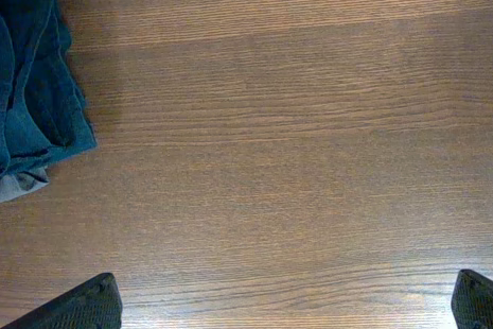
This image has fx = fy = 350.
Question: Is the fingertip distance to the navy garment at 25,131 shorter than 500 millimetres? (Y/N)
Answer: Y.

